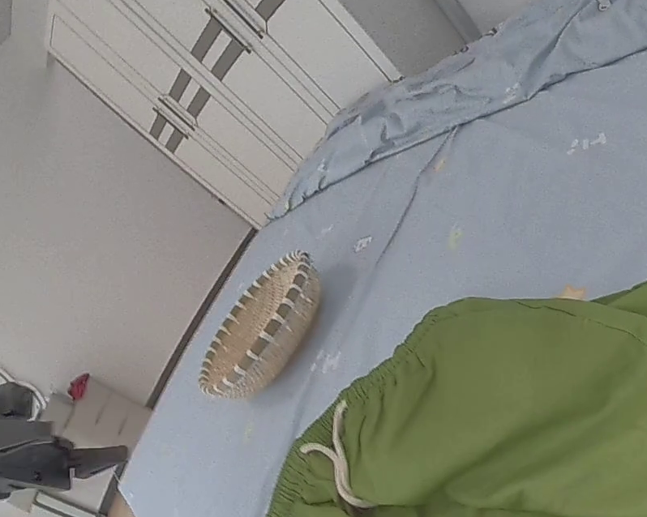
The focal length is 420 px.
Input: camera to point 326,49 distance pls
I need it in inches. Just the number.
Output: 58.6
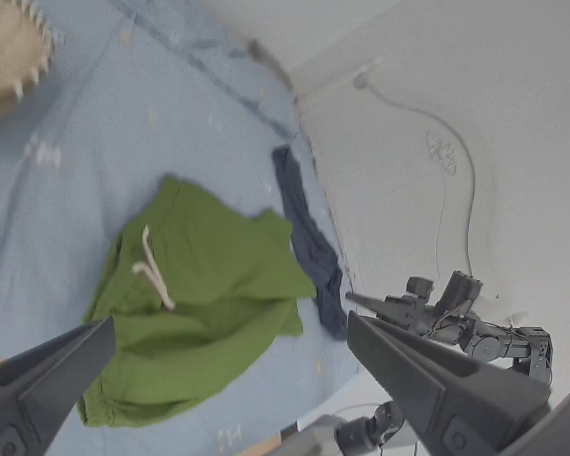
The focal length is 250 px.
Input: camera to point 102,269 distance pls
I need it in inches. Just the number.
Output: 9.6
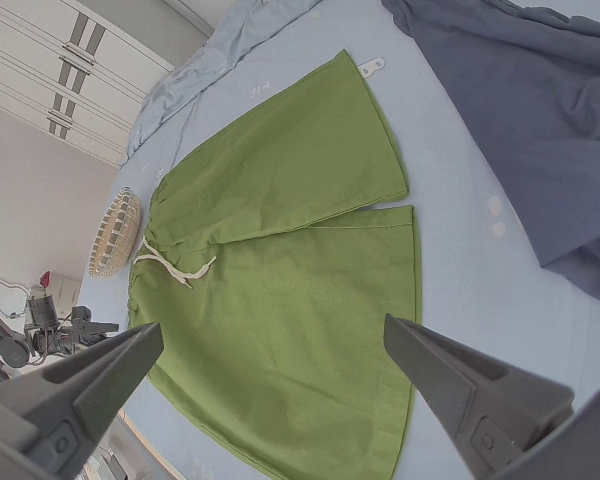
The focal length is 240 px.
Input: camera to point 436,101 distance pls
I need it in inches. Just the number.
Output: 8.2
